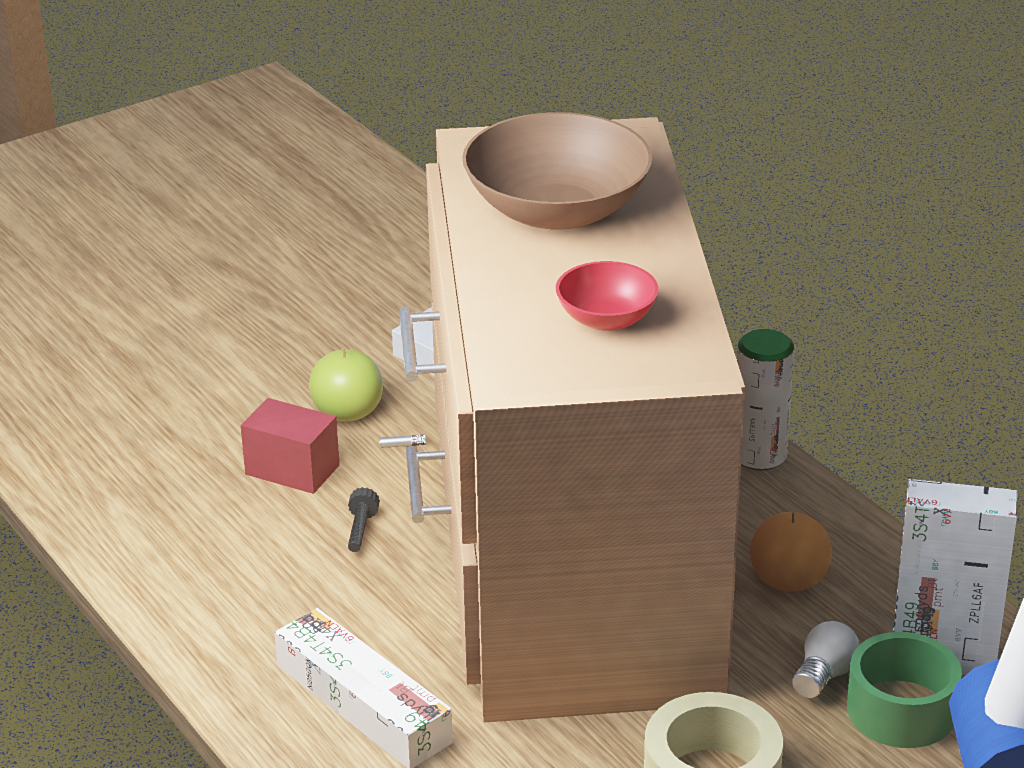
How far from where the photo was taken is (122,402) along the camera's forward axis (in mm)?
2352

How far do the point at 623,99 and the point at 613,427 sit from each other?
124.72 inches

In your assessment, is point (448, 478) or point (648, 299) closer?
point (648, 299)

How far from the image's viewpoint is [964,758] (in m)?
1.748

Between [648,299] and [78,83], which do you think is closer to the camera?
[648,299]

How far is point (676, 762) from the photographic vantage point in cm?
184.0

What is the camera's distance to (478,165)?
6.636 ft

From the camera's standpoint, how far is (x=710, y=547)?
6.129 feet

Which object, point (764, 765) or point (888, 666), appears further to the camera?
point (888, 666)

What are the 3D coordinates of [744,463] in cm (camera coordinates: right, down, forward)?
(22.5, 7.7, 223.9)

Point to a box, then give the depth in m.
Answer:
[956, 567], 1.930 m

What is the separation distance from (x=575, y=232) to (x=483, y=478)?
11.18 inches

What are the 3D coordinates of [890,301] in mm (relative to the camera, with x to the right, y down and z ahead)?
(689, -150, 4221)

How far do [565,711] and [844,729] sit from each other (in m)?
0.234

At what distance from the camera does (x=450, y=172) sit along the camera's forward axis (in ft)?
6.827

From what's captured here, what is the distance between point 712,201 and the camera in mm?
4531

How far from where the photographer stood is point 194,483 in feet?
7.336

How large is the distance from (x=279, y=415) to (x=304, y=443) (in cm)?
5.3
